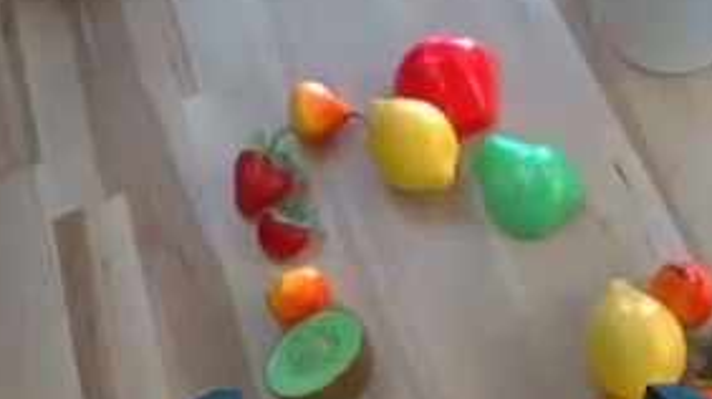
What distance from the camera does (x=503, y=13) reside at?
0.478 meters

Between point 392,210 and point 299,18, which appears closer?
point 392,210

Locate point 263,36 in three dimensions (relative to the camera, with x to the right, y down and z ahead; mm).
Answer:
(-54, -96, 501)

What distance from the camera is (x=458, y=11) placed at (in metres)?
0.484

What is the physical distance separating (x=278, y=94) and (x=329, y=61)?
0.035 m

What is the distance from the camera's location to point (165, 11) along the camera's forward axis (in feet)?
1.721

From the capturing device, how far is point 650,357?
339 mm

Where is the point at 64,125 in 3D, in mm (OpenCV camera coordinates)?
(-173, -44, 497)

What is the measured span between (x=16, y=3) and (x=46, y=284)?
208mm

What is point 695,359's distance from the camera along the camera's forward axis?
0.356 metres

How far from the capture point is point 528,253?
407 mm

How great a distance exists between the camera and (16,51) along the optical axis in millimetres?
531

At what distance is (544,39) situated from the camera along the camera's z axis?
465 mm

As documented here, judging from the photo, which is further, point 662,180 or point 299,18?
point 299,18

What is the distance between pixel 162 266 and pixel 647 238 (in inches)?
9.90

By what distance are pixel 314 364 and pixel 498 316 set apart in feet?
0.311

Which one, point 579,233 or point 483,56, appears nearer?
point 579,233
